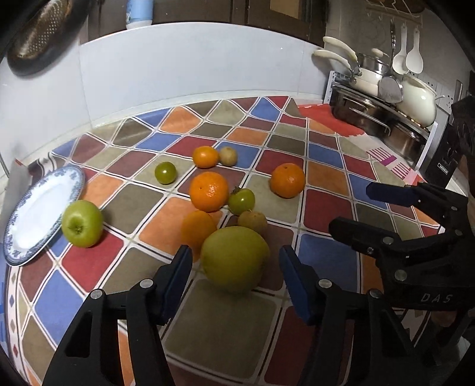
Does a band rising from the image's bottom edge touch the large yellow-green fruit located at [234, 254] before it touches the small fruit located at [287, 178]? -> Yes.
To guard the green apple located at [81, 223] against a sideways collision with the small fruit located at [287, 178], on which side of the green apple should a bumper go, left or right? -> Right.
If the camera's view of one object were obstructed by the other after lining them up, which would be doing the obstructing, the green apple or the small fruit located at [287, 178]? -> The green apple.
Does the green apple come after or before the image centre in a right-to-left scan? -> After.
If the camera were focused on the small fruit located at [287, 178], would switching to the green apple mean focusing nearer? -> Yes.
